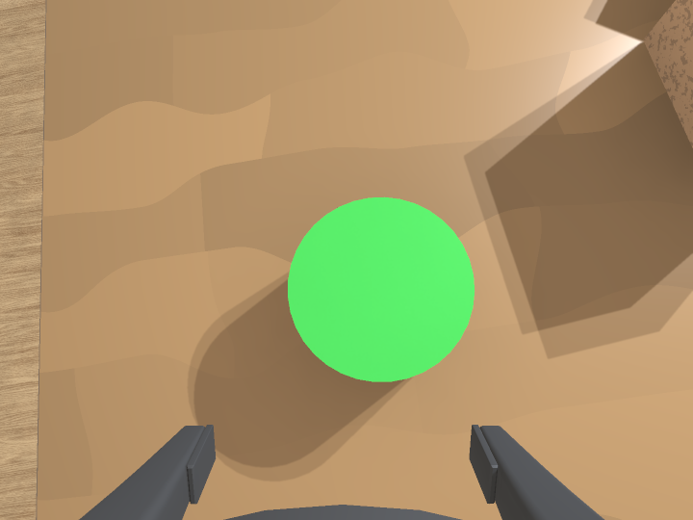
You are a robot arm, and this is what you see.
Q: How much left-right adjustment before the fingers are lined up with the cylinder seen at (380,289) in millimeters? Tell me briefly.
A: 11 millimetres to the right to line up with the cylinder seen at (380,289).
Q: Along the tool's pointing axis, how far past the tip is the spot at pixel (476,501) in millimeters? Tell me briefly.
A: About 23 millimetres along the axis.
Q: Required end-effector translation to the spot at pixel (652,134) in millimeters? Tell me briefly.
A: It's 115 millimetres to the right, 78 millimetres up and 73 millimetres forward.
